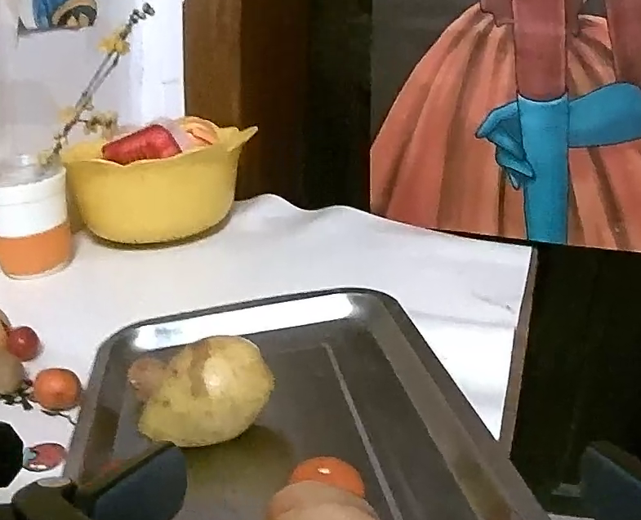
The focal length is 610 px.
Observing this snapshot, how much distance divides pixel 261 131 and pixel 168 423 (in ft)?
1.823

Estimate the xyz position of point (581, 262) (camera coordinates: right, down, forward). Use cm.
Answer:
(39.5, 0.0, 86.7)

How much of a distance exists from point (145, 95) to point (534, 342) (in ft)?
2.277

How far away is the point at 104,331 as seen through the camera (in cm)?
44.0

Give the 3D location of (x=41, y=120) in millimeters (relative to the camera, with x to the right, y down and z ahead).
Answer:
(-302, -152, 598)

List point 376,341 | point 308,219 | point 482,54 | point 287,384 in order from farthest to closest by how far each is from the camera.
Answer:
point 482,54, point 308,219, point 376,341, point 287,384

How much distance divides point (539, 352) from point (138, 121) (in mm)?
702

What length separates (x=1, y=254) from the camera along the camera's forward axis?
20.97 inches

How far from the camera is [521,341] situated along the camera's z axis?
0.409 m

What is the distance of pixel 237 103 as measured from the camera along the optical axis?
0.720 meters

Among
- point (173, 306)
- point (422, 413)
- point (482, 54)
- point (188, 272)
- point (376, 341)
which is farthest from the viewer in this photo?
point (482, 54)

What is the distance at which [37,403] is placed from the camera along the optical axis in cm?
34.3

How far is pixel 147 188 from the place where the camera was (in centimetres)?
55.6

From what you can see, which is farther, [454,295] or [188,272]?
[188,272]

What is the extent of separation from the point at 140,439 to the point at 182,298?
196 mm

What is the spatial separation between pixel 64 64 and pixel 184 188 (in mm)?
223

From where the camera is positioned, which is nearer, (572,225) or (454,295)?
(454,295)

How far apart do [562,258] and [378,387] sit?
2.064ft

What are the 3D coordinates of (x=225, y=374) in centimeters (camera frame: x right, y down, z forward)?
(-4.6, 5.5, 29.0)

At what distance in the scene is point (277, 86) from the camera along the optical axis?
0.806 m

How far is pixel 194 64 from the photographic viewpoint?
0.718m

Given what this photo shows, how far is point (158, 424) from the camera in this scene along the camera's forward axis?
28.9 cm

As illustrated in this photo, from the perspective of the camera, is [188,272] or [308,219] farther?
[308,219]
